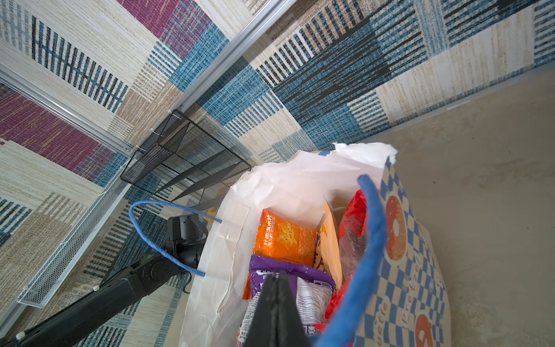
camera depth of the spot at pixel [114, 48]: 50.0 cm
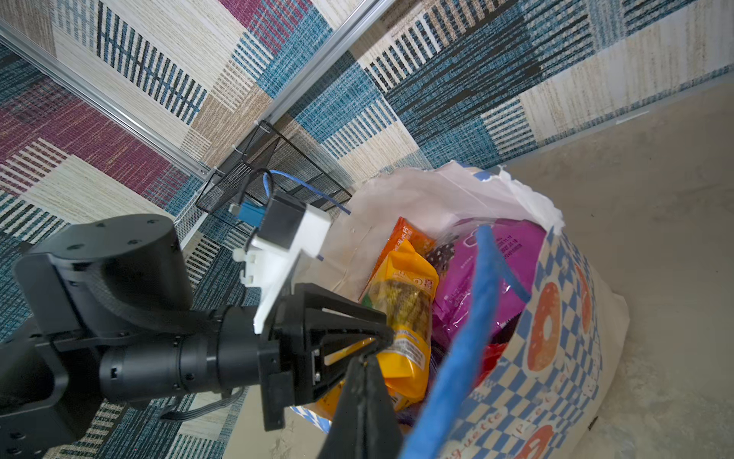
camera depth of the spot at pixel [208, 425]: 73.0 cm
